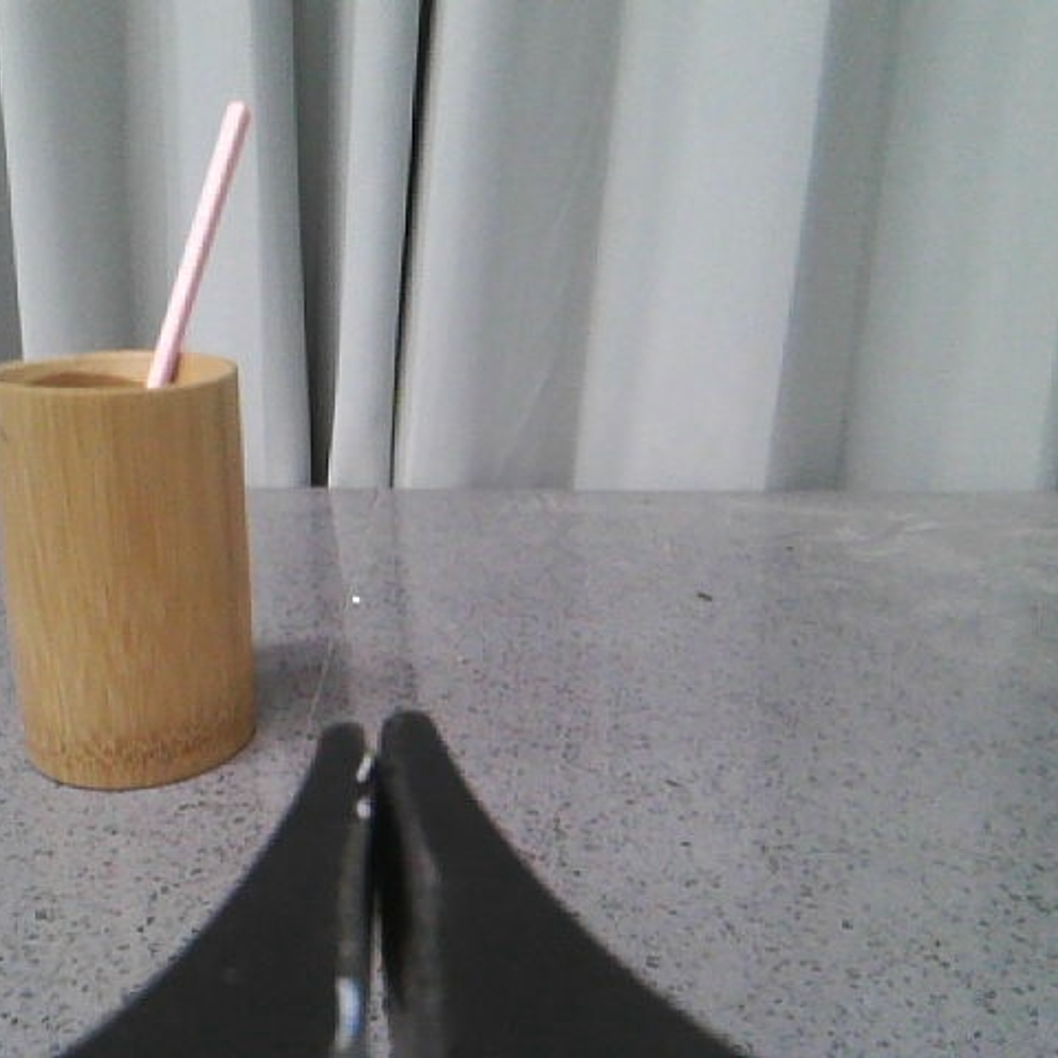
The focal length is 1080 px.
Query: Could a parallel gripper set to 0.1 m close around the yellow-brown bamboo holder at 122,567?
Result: Yep.
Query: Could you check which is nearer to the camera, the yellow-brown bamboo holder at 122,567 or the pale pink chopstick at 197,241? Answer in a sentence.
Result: Depth-wise, of the yellow-brown bamboo holder at 122,567 and the pale pink chopstick at 197,241, the nearer is the yellow-brown bamboo holder.
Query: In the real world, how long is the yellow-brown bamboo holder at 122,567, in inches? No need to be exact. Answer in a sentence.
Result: The physical length of the yellow-brown bamboo holder at 122,567 comes to roughly 6 in.
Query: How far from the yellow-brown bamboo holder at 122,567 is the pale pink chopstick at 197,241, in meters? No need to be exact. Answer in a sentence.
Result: The actual distance between the pale pink chopstick at 197,241 and the yellow-brown bamboo holder at 122,567 is close to 0.13 m.
